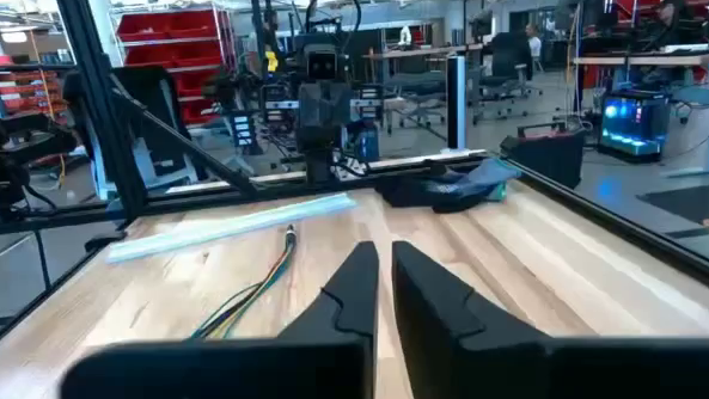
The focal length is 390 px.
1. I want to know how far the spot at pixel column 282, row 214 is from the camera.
26 in
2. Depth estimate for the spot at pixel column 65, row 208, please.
30 in
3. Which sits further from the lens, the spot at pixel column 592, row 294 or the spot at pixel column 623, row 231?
the spot at pixel column 623, row 231
